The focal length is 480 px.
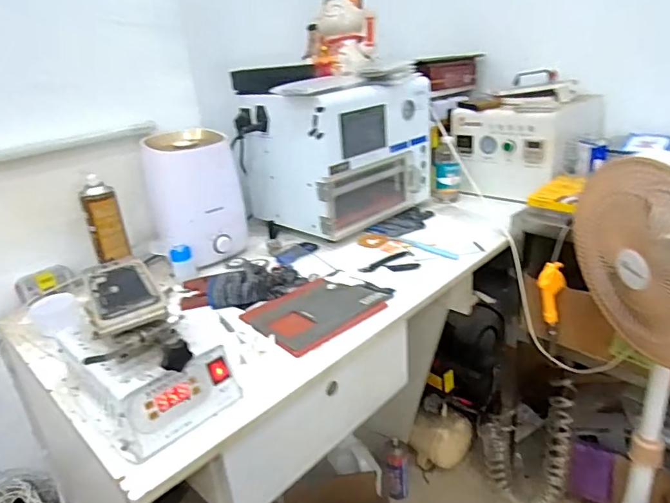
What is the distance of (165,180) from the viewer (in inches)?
37.04

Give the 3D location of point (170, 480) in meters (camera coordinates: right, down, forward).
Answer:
(-0.185, 0.258, 0.537)

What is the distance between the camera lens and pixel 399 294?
835mm

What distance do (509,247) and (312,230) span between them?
0.43 metres

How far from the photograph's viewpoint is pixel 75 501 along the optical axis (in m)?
1.07

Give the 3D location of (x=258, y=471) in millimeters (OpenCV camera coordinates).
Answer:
(-103, 296, 643)

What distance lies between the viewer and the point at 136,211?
106.0cm

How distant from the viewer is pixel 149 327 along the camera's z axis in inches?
22.56

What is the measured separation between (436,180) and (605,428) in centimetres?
80.1

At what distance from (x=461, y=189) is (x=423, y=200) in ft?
0.38

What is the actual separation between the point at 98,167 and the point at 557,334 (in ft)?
3.42

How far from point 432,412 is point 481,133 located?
75.5 cm

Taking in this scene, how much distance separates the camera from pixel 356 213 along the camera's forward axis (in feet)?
3.61

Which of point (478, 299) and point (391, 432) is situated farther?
point (391, 432)

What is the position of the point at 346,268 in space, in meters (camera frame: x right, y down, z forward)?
(0.022, 0.034, 0.943)

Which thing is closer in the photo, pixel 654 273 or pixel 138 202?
pixel 654 273

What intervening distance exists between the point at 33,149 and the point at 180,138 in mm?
266

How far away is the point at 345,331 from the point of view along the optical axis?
745 millimetres

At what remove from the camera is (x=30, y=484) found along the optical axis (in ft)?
3.69

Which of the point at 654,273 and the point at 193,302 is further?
the point at 193,302

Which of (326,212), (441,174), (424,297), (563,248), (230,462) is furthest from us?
(441,174)

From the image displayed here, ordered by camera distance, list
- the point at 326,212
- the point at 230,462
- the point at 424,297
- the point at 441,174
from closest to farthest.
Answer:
the point at 230,462
the point at 424,297
the point at 326,212
the point at 441,174

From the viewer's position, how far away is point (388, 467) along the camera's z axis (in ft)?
4.15
